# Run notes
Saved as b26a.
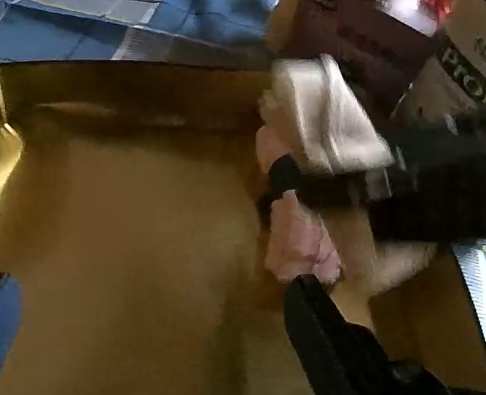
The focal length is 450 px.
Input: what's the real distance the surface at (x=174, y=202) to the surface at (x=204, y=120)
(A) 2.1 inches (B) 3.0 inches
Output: (B)
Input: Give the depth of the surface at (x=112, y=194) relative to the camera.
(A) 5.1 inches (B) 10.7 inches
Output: (B)
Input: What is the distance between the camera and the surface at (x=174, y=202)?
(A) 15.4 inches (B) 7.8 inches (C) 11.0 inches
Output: (C)
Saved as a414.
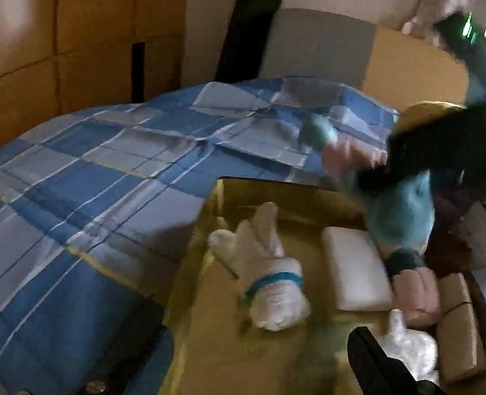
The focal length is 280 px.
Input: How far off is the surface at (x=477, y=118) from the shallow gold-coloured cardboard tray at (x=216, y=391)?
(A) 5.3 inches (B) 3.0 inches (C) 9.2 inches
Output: (C)
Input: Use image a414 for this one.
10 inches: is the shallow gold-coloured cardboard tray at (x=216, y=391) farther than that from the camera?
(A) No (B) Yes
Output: (A)
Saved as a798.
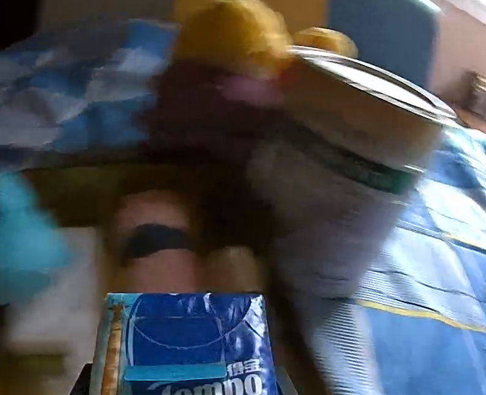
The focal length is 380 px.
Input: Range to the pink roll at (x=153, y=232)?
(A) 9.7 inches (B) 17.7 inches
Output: (A)
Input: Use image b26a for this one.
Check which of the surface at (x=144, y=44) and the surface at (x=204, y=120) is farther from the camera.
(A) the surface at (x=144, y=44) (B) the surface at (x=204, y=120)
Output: (A)
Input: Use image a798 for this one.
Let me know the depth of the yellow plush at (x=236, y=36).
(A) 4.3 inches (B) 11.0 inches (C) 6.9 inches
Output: (B)
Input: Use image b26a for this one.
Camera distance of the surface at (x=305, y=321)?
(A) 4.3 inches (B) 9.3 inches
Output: (A)
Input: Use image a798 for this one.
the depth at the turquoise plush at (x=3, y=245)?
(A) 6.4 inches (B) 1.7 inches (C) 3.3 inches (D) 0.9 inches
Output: (A)
